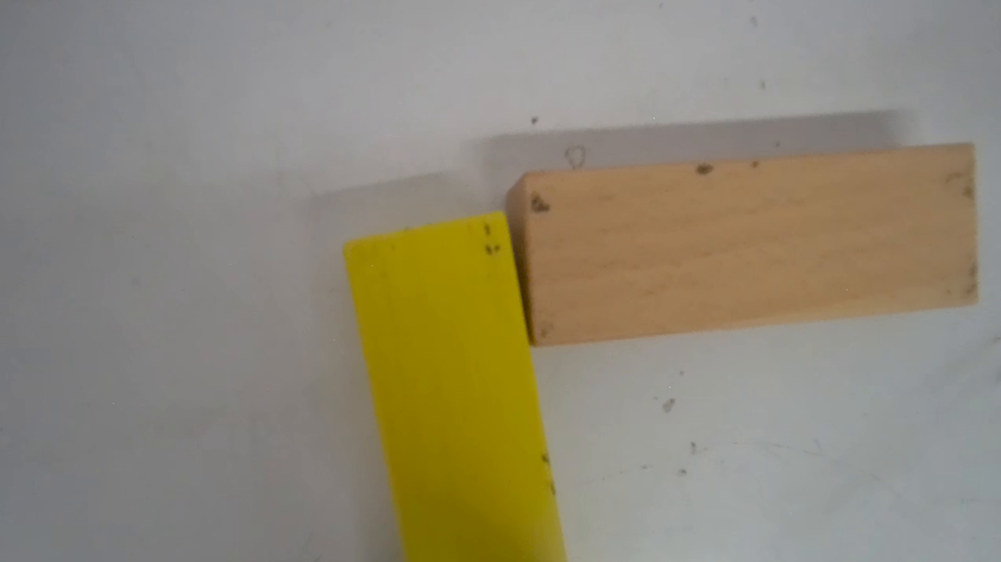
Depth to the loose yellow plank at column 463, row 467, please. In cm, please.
Around 9.3 cm.
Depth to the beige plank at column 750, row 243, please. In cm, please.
9.6 cm, roughly.
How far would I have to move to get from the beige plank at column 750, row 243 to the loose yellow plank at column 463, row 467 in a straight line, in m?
roughly 0.064 m
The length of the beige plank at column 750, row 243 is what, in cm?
It measures roughly 8.8 cm.
